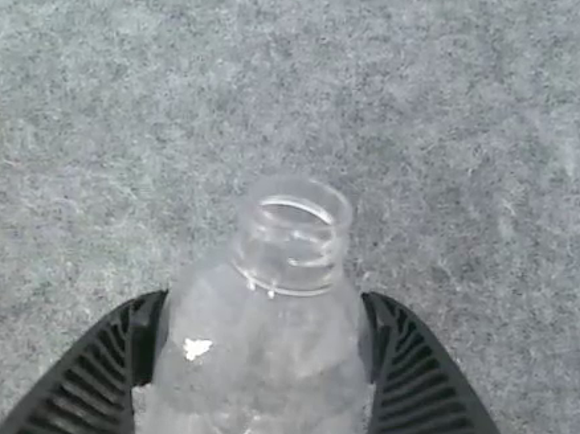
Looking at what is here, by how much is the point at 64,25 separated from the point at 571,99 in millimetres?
204

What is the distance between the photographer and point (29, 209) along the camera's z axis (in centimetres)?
22.3

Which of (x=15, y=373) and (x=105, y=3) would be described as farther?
(x=105, y=3)

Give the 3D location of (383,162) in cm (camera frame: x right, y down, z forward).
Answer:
(3.5, -2.1, 22.4)

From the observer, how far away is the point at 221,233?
217 mm

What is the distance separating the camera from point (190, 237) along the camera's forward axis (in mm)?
217

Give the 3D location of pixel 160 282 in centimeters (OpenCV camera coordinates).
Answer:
(-4.6, 2.3, 21.3)

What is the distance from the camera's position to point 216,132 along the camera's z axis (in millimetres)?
229

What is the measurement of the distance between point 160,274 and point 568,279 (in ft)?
0.468

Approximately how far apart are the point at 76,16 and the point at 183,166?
0.274ft

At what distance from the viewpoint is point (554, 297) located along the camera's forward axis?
20.7 cm

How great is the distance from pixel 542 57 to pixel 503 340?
0.366ft

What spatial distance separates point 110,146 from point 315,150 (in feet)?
0.259

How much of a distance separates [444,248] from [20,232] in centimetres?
15.5

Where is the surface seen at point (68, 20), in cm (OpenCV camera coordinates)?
(-9.2, -8.2, 24.7)

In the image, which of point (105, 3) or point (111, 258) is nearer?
point (111, 258)

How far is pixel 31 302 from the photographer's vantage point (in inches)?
8.38

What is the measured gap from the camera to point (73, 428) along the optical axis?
90 millimetres

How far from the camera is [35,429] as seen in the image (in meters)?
0.086

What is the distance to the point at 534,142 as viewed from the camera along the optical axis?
0.735 feet
